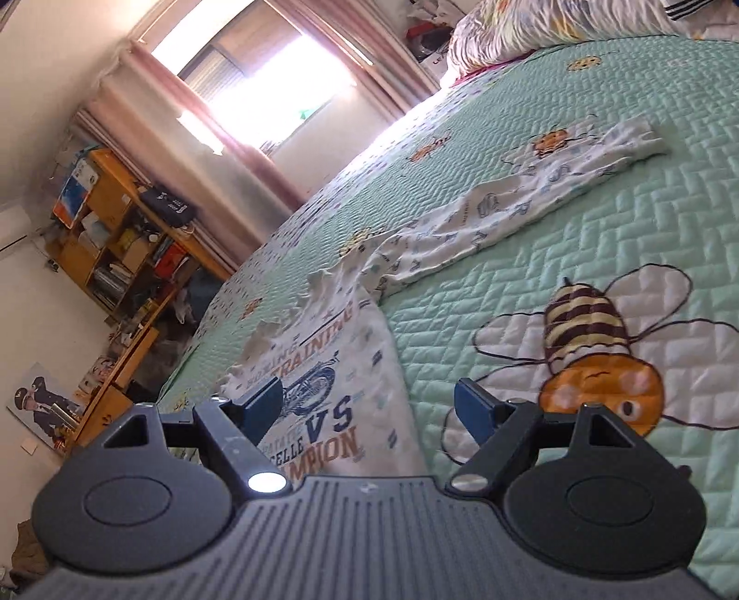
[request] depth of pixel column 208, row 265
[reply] 225.9 centimetres.
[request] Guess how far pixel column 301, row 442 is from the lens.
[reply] 28.6 centimetres.
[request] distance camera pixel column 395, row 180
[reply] 72.1 centimetres.
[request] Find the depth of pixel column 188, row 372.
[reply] 92.4 centimetres.
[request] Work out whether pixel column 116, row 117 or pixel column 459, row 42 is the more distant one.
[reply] Pixel column 116, row 117.
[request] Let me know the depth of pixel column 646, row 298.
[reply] 14.9 centimetres.
